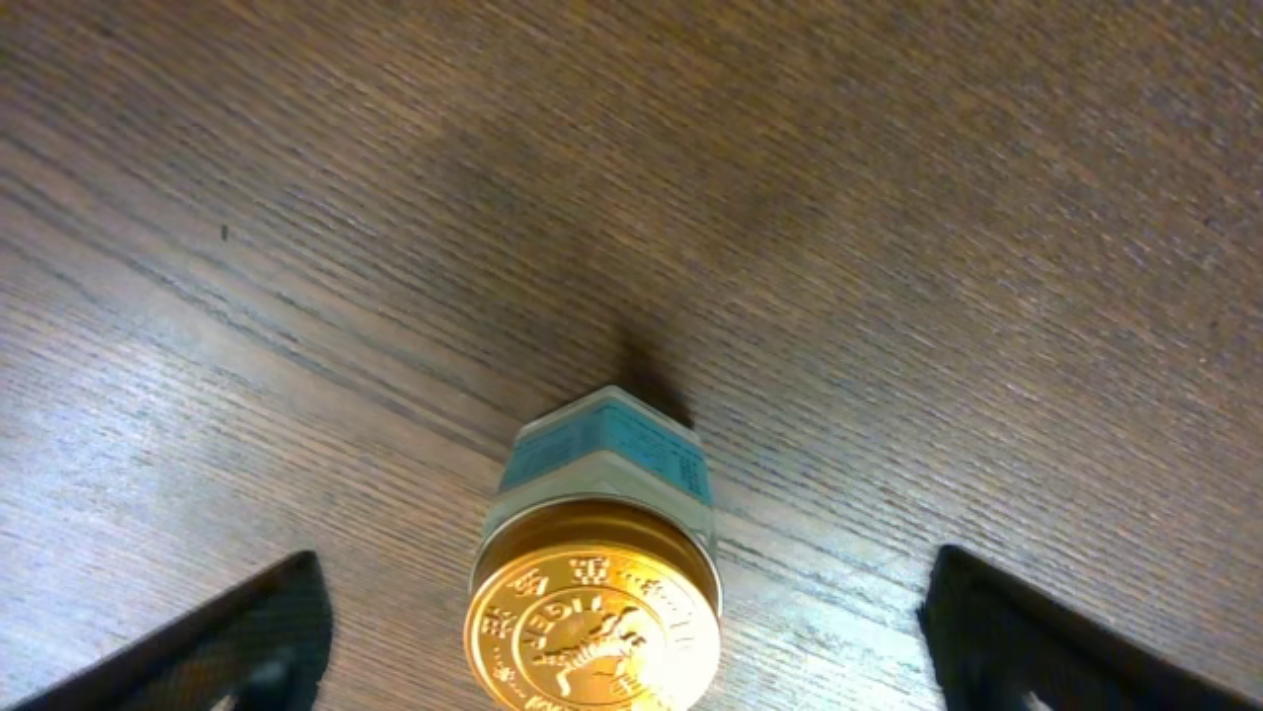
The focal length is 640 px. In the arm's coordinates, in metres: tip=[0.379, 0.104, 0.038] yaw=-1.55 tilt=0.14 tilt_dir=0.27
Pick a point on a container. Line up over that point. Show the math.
Container: pixel (594, 581)
Going straight down, the gripper lands at: (626, 584)
Gap right in the image ≈ -0.004 m
Gap up in the image ≈ 0.003 m
Image right, in the arm's axes = (cos(yaw), sin(yaw)) = (cos(-1.55), sin(-1.55)) = (0.021, -1.000)
Image up, in the arm's axes = (-sin(yaw), cos(yaw)) = (1.000, 0.021)
Move = gap right * image right + gap up * image up = -0.004 * (0.021, -1.000) + 0.003 * (1.000, 0.021) = (0.003, 0.004) m
Target = tip + move = (0.379, 0.104) + (0.003, 0.004) = (0.382, 0.108) m
Length of the move = sqrt(0.003^2 + 0.004^2) = 0.005 m
Lined up before moving (within 0.02 m)? 0.005 < 0.02, so yes
